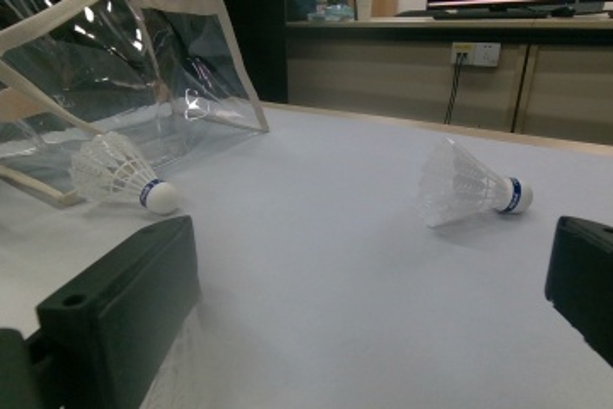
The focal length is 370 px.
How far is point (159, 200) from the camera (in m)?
0.285
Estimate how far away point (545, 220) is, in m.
0.271
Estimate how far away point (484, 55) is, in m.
1.357
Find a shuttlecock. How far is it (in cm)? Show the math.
Pixel: (114, 176)
Opposite edges: (71, 159), (158, 177)
Apparent size = √((158 - 71)² + (177 - 159)²) = 89 px
True size ≈ 7.2 cm
Depth = focal length × true size / apparent size = 370 × 7.2 / 89 = 29.9 cm
